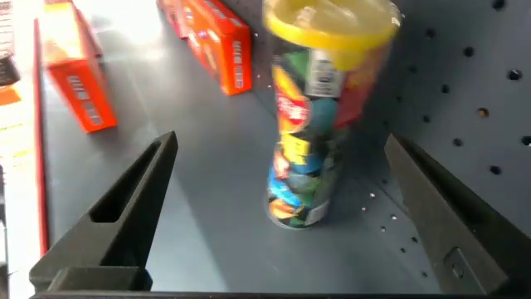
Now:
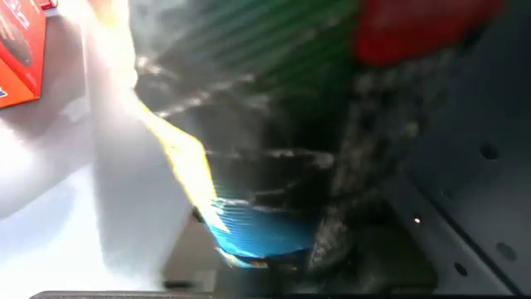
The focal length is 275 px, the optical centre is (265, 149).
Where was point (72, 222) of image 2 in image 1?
[169, 198]
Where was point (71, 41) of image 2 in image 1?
[125, 83]
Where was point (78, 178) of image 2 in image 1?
hidden
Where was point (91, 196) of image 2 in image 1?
[176, 184]
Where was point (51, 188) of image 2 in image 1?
hidden
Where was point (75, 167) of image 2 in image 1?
hidden
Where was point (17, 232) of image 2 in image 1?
hidden
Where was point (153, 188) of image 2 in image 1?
[213, 177]
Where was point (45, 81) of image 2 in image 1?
[117, 113]
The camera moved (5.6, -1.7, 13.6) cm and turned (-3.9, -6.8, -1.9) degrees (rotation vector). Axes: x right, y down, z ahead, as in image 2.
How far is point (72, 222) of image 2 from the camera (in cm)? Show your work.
In image 1: (169, 198)
Lens distortion: small
Without the rotation = (169, 198) rotated by (3.9, 6.8, 1.9) degrees = (204, 175)
Parallax in x = 204 - 72 = 132 px
Pixels from centre = 204 - 265 = -61 px
Depth = (focal length * move right - pixels from centre * move ahead) / parallax = (275 * 5.6 - (-61) * 13.6) / 132 = (1540 - (-829.6)) / 132 = 2369.6 / 132 = 18.0 cm
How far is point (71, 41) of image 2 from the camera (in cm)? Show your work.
In image 1: (125, 83)
Lens distortion: small
Without the rotation = (125, 83) rotated by (3.9, 6.8, 1.9) degrees = (164, 63)
Parallax in x = 164 - 71 = 93 px
Pixels from centre = 164 - 265 = -101 px
Depth = (focal length * move right - pixels from centre * move ahead) / parallax = (275 * 5.6 - (-101) * 13.6) / 93 = (1540 - (-1373.6)) / 93 = 2913.6 / 93 = 31.3 cm
